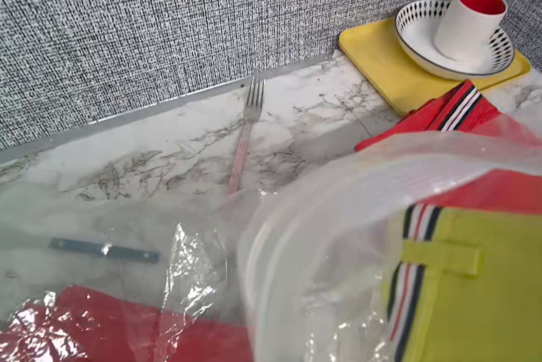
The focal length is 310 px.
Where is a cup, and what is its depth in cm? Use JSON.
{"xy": [475, 19], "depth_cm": 48.5}
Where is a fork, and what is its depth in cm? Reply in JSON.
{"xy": [257, 86], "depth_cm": 48.1}
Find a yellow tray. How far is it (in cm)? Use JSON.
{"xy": [407, 86], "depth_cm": 50.4}
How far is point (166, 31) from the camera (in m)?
0.418
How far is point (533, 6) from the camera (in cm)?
60.0
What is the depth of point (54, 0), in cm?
34.1
